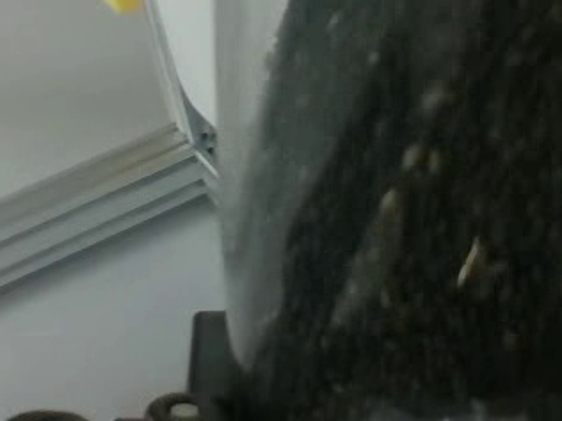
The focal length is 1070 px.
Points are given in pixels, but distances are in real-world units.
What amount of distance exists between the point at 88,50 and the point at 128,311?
17.64 inches

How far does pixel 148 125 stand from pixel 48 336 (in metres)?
0.24

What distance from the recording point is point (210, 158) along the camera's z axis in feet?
3.22

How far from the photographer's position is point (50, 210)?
3.154 ft

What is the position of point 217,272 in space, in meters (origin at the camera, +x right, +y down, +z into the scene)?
(-0.055, 0.054, 0.934)

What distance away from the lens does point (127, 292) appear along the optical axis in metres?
0.93

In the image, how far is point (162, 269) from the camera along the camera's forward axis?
0.95 m

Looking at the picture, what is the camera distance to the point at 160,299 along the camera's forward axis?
91.7 centimetres

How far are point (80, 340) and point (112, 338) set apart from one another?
2.8 cm

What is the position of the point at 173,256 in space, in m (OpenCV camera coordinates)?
(-0.096, 0.042, 0.957)

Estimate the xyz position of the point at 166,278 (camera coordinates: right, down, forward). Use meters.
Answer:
(-0.100, 0.059, 0.936)

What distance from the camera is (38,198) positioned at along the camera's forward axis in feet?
3.19

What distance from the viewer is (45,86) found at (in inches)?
47.41

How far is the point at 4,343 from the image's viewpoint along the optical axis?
90.2cm

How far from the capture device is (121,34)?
126.7cm
